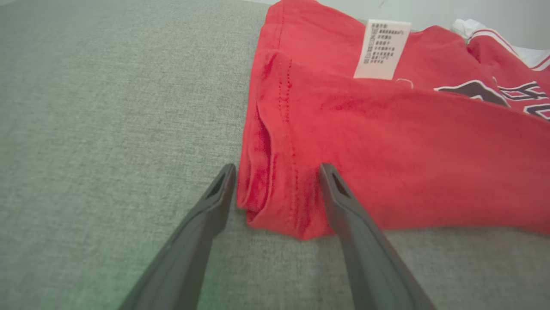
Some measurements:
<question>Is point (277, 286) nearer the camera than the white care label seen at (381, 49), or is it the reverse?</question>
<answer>point (277, 286)</answer>
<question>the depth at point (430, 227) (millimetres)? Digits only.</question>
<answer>102</answer>
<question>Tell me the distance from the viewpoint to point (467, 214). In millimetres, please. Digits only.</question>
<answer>101</answer>
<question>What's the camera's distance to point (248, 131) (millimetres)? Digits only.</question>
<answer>111</answer>
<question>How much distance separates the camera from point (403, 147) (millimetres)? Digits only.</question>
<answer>118</answer>
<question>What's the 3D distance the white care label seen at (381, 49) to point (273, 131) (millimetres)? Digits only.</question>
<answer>83</answer>
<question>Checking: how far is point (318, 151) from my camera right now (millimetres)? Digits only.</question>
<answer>112</answer>
